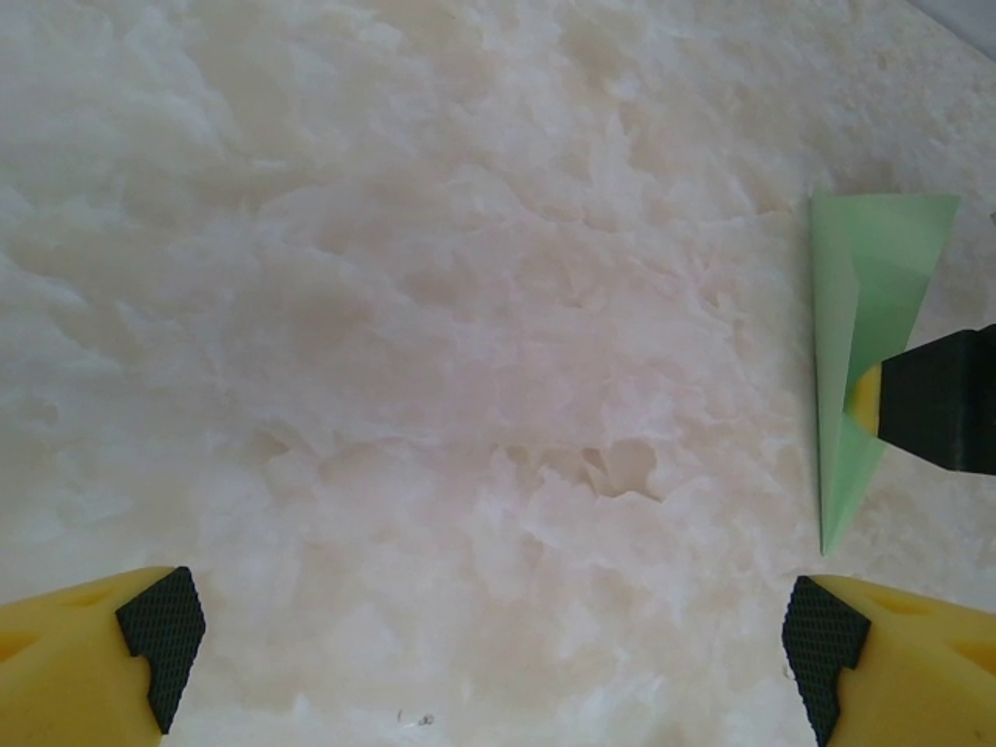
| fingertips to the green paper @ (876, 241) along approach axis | 27.3 centimetres. |
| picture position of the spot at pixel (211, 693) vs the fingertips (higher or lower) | Lower. |
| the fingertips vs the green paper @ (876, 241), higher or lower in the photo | Lower. |
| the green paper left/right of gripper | Right. |
